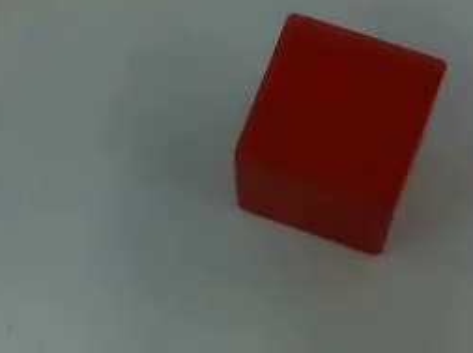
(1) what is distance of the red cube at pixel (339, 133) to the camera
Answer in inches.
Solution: 13
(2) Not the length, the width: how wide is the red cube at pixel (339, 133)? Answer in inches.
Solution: 2
